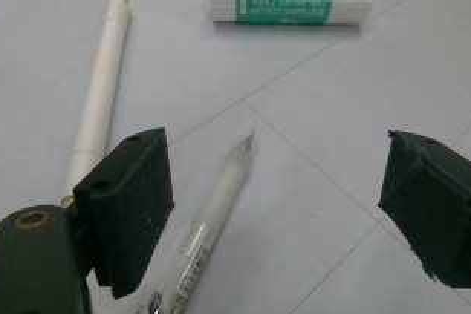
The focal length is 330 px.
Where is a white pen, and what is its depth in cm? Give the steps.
Location: (89, 146)
Endpoints: (86, 102), (112, 108)
Span in the image = √((112 − 86)² + (108 − 102)²) = 27 px
Real span ≈ 1.2 cm
Depth = focal length × real span / span in the image = 330 × 1.2 / 27 = 14.7 cm
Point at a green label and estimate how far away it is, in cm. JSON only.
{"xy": [285, 16], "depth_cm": 20.0}
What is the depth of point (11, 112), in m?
0.162
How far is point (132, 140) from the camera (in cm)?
10.0
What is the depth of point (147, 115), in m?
0.168
